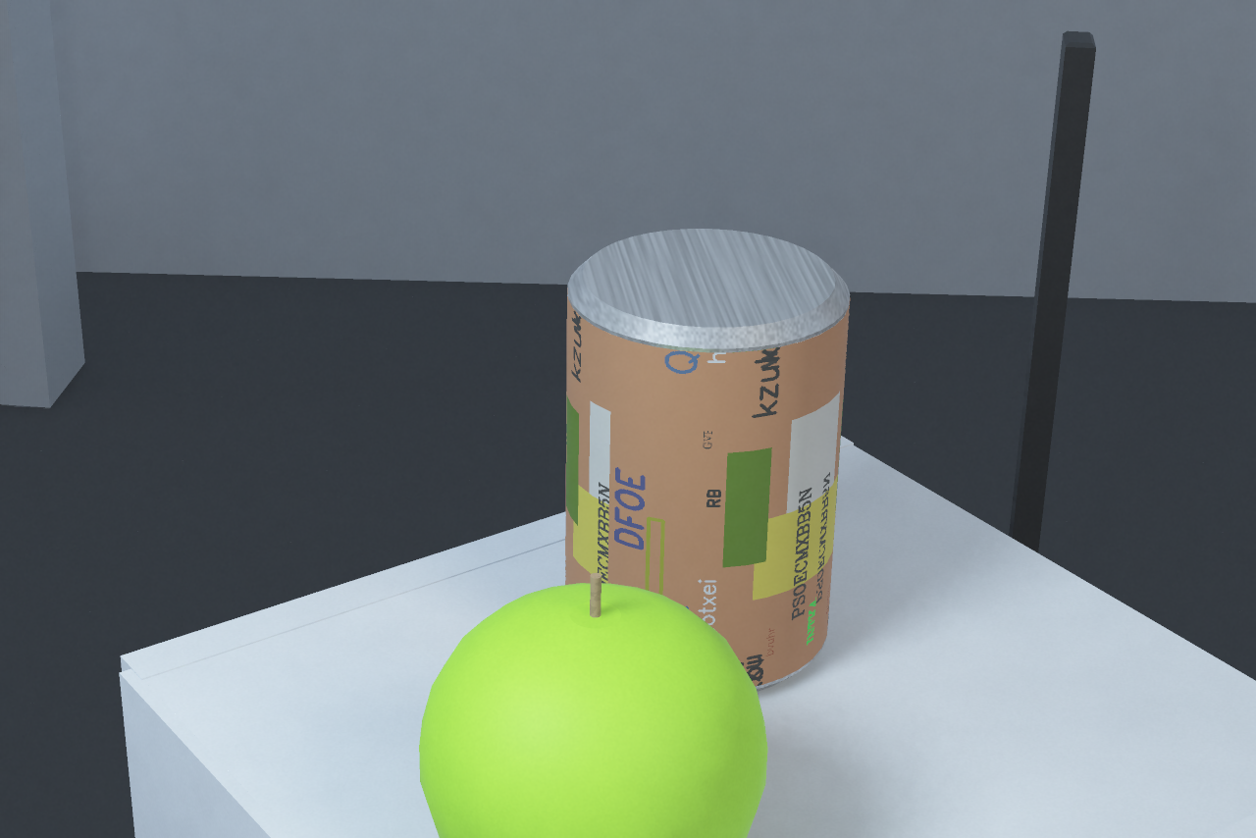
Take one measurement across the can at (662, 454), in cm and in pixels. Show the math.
Real size: about 7.2 cm
Endpoints: (566, 448), (838, 467)
Size in the image = sqrt((838 - 566)^2 + (467 - 448)^2) = 273 px
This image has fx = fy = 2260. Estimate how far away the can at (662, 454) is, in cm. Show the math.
Depth = focal length * real size / size in the image = 2260 * 7.2 / 273 = 59.6 cm
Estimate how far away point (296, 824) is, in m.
0.557
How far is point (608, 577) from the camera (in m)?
0.599
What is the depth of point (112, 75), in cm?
379.4
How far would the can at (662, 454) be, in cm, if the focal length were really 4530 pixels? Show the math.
Depth = focal length * real size / size in the image = 4530 * 7.2 / 273 = 119.5 cm
